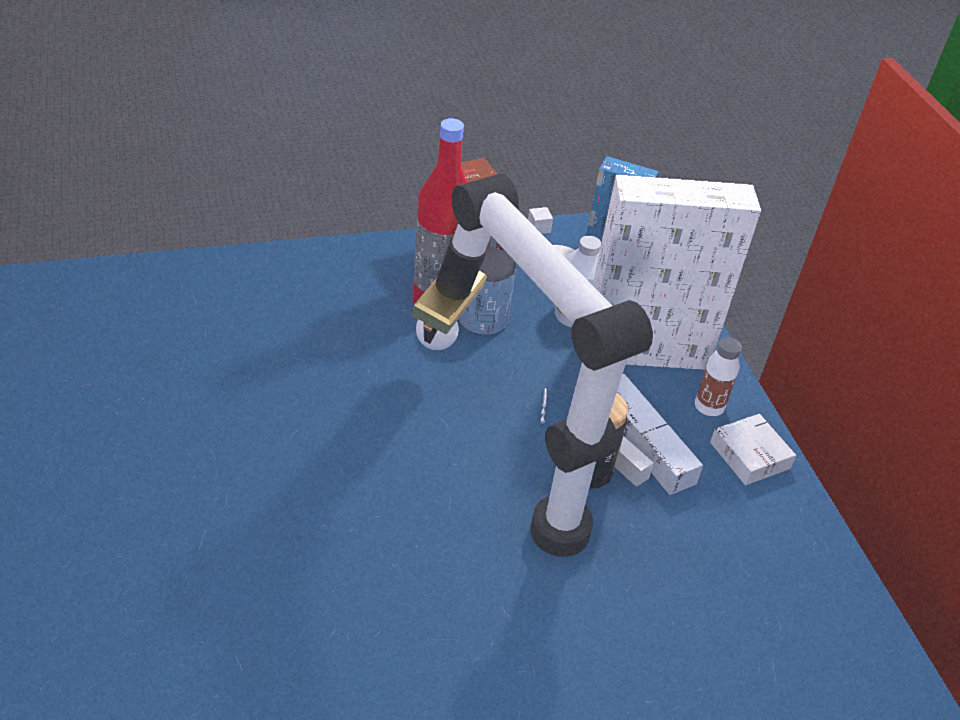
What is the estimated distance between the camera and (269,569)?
4.110ft

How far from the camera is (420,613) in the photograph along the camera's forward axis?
1.229 meters

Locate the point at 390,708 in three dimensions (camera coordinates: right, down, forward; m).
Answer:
(-0.094, 0.367, 1.143)

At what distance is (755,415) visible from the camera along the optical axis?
146.4 centimetres

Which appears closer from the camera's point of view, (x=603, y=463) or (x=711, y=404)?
(x=603, y=463)

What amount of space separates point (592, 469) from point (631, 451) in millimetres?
183

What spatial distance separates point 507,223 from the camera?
48.02 inches

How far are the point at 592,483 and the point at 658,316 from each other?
0.268 m

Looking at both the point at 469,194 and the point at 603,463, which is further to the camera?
the point at 603,463

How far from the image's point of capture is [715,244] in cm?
140.4

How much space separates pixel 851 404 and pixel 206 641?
4.160 ft

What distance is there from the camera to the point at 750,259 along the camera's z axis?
3.226 metres

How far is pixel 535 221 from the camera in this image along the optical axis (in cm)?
173.6

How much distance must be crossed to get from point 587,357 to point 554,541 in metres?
0.294

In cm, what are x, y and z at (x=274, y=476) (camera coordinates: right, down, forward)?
(-25.6, 14.5, 135.1)

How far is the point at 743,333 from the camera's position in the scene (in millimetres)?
2981

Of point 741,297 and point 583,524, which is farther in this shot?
point 741,297
